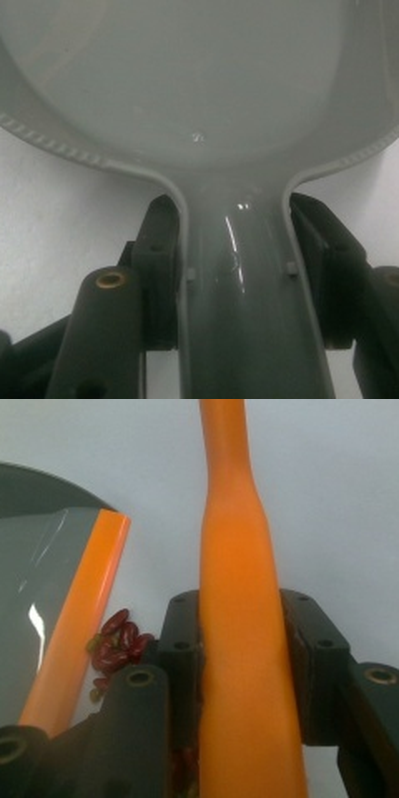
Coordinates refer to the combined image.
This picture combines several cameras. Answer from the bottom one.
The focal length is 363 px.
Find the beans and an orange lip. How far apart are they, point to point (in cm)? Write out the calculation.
Beans: pixel (117, 644), depth ≈ 15.4 cm
Orange lip: pixel (75, 624), depth ≈ 16.1 cm
Gap in the image plane ≈ 2.2 cm
Depth gap = 16.1 - 15.4 = 0.7 cm
Total distance = √(gap in the image plane² + depth gap²) = √(2.2² + 0.7²) = 2.3 cm
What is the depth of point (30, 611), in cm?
16.8
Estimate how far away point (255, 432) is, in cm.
25.1
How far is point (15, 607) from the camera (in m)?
0.170
